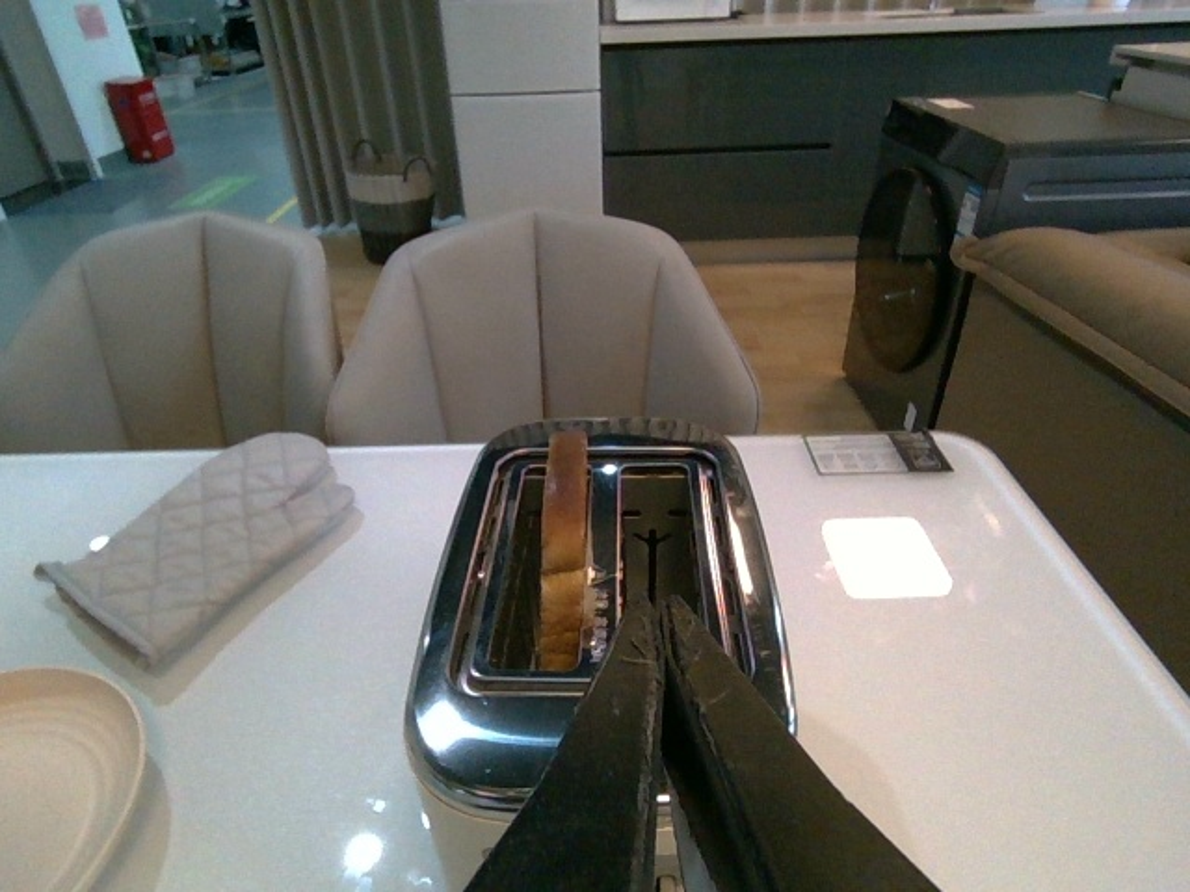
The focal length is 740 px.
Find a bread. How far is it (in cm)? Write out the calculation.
Position in the image: (562, 539)
Opposite edges: (542, 549), (588, 551)
Size in pixels = √((588 − 542)² + (551 − 549)²) = 46 px
Physical size ≈ 2.0 cm
Depth = focal length × physical size / size in pixels = 740 × 2.0 / 46 = 32.2 cm
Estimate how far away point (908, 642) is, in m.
0.546
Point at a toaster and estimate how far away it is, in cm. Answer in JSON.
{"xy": [467, 714], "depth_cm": 27.5}
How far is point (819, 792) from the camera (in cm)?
6.6
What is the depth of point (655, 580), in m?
0.454
